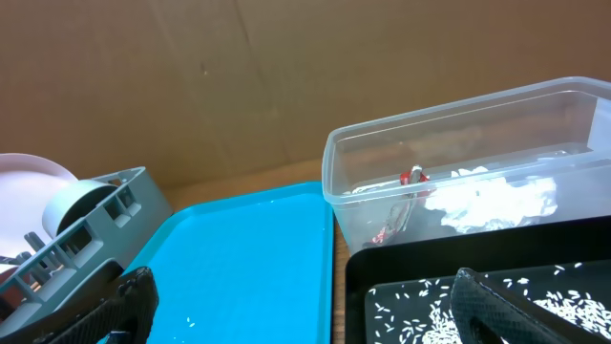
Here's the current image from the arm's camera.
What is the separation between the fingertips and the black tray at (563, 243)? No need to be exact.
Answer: The distance from the fingertips to the black tray is 282 mm.
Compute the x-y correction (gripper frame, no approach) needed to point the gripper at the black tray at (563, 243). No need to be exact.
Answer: In the gripper's own frame, pointing the fingers straight at the black tray at (563, 243) calls for a shift of 223 mm to the right and 95 mm down.
